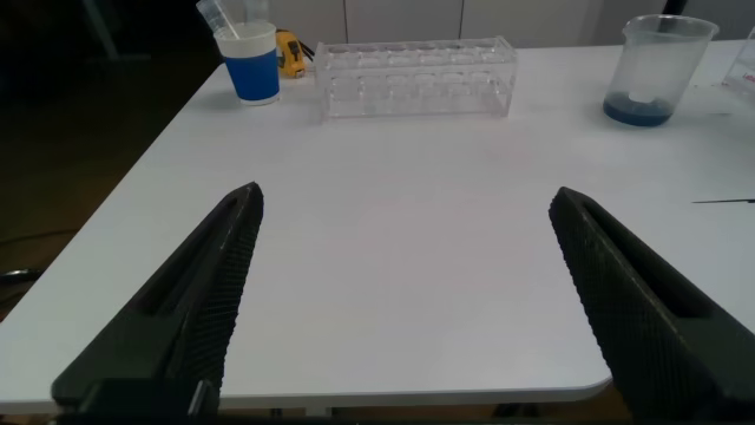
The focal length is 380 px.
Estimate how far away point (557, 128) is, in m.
0.448
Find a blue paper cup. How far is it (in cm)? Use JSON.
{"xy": [248, 51], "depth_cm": 47.3}
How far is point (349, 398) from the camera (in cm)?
22.3
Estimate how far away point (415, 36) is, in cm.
133.4
